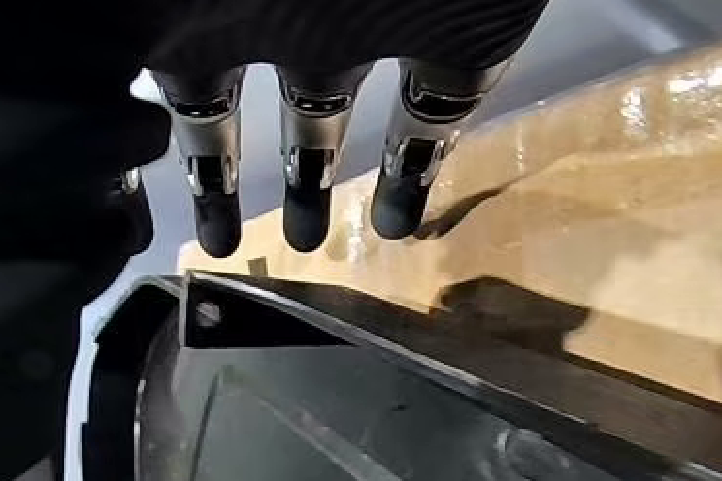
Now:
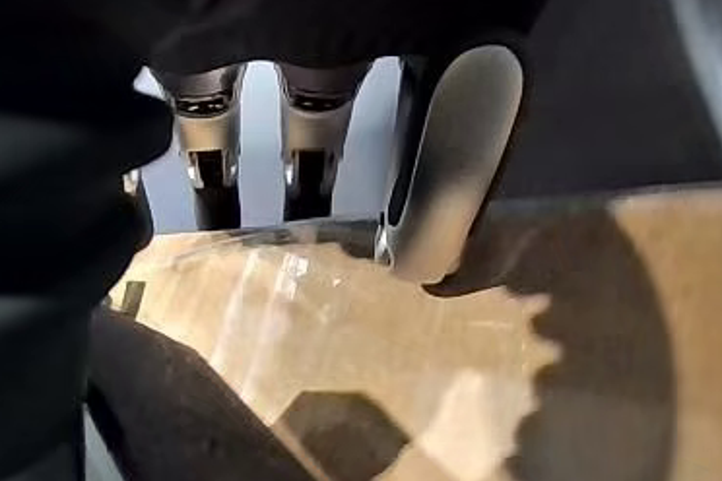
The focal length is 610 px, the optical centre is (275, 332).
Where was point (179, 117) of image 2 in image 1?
on the gripper
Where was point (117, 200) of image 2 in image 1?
on the gripper
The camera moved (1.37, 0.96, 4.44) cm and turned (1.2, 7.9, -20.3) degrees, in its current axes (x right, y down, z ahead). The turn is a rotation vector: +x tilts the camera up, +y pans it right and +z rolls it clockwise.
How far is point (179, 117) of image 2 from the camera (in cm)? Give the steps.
Same point in image 1: it moves with the camera, so can't triangulate
Depth by eye: about 13.3 cm
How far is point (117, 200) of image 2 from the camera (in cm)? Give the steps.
Same point in image 1: it moves with the camera, so can't triangulate
Depth by eye: about 5.8 cm
